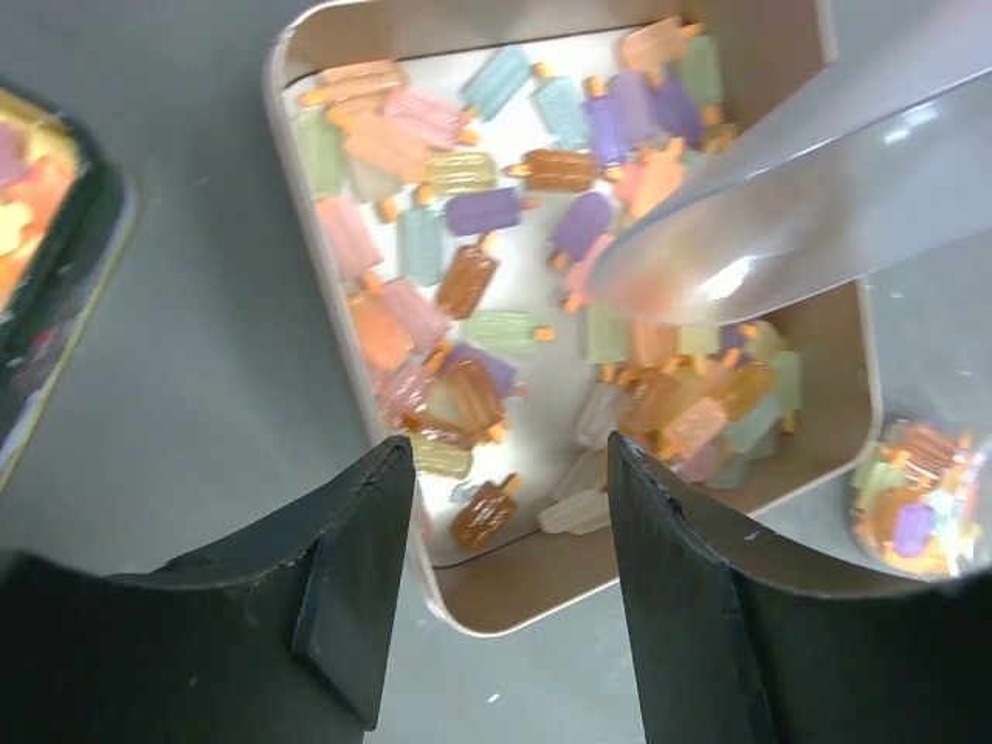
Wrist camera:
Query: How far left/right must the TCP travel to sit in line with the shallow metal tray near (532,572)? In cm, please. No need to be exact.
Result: right: 1 centimeter
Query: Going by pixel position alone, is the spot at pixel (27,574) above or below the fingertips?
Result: below
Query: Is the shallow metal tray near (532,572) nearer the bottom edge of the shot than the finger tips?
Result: yes
